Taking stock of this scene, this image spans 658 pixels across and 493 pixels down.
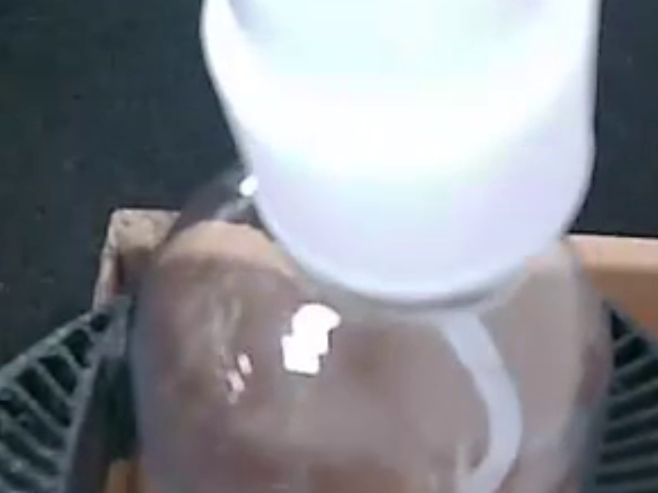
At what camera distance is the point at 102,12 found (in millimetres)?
219

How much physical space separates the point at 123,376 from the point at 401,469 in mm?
34

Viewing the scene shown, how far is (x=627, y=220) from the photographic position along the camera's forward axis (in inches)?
7.99

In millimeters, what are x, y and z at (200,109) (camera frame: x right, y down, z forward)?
(-26, -28, 206)

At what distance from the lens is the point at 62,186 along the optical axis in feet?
0.633

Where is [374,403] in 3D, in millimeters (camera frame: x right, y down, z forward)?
(4, 15, 101)

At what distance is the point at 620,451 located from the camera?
10.3 centimetres

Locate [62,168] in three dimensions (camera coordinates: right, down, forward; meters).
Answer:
(-0.052, -0.015, 0.195)

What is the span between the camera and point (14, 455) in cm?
9.9

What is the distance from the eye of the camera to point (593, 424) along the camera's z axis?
10.9cm

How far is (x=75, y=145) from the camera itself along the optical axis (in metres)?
0.199

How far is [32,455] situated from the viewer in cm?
10.0

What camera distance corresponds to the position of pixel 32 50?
211mm
